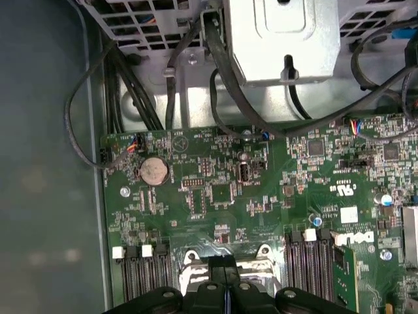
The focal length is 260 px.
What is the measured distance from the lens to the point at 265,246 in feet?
0.641

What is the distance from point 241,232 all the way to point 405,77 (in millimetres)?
164

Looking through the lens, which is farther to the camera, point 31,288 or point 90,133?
point 90,133

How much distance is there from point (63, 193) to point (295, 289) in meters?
0.130

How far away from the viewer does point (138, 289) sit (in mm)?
193

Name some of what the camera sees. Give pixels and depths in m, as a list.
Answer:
- green board [228, 189]: 0.196 m

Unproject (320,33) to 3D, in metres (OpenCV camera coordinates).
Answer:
(0.050, -0.056, 0.114)

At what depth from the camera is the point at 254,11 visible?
114 millimetres

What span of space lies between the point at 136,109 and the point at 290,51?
135 millimetres

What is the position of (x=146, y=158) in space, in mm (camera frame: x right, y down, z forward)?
(-46, -1, 195)

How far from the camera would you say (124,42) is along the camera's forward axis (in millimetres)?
183

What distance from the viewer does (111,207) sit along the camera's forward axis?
0.642 ft

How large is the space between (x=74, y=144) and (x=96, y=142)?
0.035 meters

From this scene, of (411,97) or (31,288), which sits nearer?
(31,288)

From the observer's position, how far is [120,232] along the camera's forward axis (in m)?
0.196

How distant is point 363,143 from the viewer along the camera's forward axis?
197 millimetres

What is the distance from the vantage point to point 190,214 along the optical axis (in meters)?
0.196

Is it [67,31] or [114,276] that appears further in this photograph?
[114,276]
